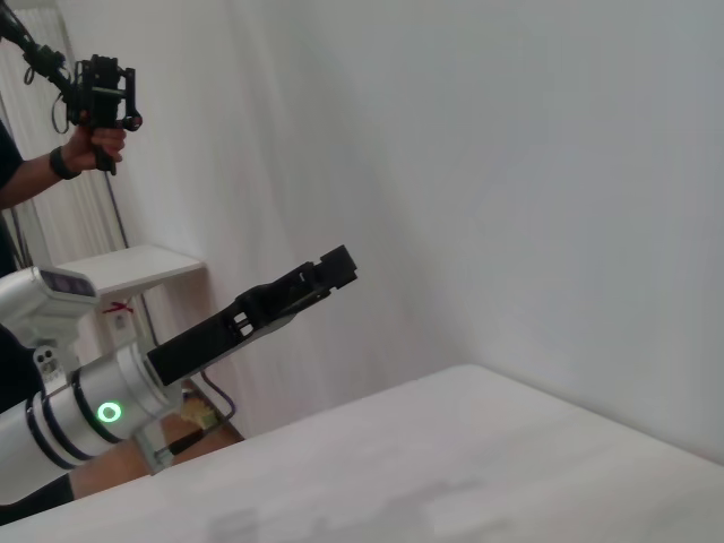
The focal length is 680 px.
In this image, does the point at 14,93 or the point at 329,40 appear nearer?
the point at 329,40

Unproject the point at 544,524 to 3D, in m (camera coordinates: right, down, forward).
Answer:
(0.140, 0.201, 0.552)

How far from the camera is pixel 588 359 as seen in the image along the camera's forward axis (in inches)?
27.91

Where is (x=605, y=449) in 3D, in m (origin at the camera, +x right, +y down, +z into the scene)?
(0.220, 0.164, 0.643)

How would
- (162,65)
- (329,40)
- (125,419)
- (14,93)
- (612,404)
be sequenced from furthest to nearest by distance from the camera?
(14,93) → (162,65) → (329,40) → (612,404) → (125,419)

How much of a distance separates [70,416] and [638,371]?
0.50 meters

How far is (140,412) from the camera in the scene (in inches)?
20.36

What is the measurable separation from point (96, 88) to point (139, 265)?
1.21 m

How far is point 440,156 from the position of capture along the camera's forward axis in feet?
2.75

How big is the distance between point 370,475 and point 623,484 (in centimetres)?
23.1

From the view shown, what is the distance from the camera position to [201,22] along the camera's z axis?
57.18 inches

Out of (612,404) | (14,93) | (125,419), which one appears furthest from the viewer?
(14,93)

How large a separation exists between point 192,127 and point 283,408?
73.1 centimetres

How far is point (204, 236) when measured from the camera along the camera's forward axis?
1.89 meters

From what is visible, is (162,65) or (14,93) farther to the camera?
(14,93)

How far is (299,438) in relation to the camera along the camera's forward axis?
775mm

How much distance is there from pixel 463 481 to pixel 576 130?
34.1cm

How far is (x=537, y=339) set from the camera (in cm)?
77.0

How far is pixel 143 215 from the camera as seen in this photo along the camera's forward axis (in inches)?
100.35

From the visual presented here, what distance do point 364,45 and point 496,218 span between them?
0.32m

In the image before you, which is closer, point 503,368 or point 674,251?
point 674,251

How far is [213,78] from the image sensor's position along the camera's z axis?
1487 mm

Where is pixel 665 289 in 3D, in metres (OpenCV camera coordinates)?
(0.258, 0.014, 0.602)
